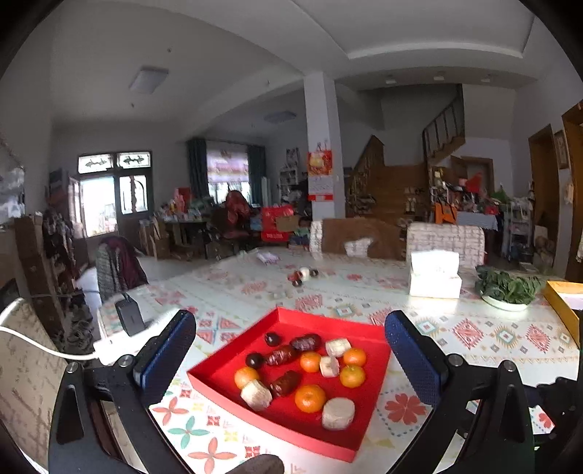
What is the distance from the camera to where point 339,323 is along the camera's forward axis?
1.236 ft

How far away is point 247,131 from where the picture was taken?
243.68 inches

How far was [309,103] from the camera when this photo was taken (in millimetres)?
2632

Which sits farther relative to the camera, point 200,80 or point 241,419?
point 200,80

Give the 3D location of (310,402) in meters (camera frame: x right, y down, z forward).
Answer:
(0.022, 0.177, 0.209)

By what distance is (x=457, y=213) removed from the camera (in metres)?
2.264

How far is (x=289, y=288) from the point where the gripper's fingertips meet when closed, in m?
0.492

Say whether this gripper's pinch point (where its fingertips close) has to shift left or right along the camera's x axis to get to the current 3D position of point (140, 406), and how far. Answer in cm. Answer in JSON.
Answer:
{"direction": "left", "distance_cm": 4.5}

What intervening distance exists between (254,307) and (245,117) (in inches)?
231.18

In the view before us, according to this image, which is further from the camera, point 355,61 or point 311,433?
point 355,61

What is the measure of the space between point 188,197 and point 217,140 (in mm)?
2741

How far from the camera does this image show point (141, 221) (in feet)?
13.906

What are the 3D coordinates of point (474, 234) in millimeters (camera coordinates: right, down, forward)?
(860, -52, 788)

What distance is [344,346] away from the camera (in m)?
0.310

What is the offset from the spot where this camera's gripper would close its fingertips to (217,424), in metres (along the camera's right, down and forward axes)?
(-0.089, 0.181, 0.067)

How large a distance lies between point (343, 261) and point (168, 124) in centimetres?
602.6

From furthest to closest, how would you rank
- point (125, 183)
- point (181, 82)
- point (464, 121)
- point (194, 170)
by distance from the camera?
point (194, 170)
point (125, 183)
point (464, 121)
point (181, 82)

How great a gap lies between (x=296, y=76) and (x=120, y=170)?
13.900 feet

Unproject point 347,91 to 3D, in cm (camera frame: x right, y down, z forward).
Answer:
(102.7, -282.6, 329.9)

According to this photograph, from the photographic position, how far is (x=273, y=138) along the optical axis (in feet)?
22.936

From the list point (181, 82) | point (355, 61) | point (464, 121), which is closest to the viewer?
point (355, 61)

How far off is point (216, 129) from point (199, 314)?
6.435 meters

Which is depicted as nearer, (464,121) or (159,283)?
(159,283)

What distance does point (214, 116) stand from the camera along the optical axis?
3836 mm

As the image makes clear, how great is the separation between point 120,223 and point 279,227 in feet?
12.579

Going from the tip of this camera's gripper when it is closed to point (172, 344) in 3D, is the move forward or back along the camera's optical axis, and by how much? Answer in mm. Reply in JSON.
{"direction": "back", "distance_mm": 52}

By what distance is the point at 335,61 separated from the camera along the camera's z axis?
2098mm
